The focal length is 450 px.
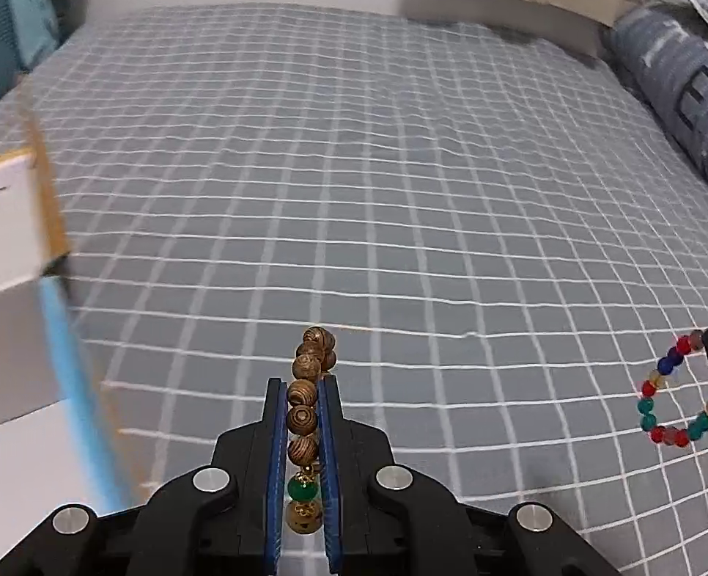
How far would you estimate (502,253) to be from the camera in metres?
0.471

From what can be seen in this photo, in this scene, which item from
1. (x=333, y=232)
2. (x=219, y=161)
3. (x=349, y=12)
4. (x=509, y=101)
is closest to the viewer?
(x=333, y=232)

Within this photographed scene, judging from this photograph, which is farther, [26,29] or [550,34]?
[550,34]

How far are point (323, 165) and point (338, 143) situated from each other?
0.068 m

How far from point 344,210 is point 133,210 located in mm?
235

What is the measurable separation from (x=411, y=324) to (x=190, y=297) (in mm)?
190

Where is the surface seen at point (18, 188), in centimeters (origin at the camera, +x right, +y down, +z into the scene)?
(-33.4, -10.2, 35.4)

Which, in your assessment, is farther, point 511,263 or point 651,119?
point 651,119

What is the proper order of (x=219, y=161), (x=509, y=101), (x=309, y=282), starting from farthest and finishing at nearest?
(x=509, y=101)
(x=219, y=161)
(x=309, y=282)

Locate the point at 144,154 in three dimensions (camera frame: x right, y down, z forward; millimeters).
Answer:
(-278, -182, 542)

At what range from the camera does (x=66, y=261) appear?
14.98 inches

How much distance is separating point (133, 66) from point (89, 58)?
0.128 m

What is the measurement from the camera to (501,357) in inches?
14.42

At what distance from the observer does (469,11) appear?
0.977 meters

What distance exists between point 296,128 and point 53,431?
51.4 cm

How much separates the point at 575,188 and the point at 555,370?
37.3 centimetres

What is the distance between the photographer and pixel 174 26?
0.838 metres

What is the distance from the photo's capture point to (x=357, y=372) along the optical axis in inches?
13.28

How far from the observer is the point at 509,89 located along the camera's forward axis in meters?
0.830

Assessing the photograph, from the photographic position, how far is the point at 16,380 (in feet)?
0.761

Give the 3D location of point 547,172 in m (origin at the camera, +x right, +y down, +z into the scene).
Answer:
(0.301, -0.175, 0.634)

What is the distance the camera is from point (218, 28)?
84.2 centimetres
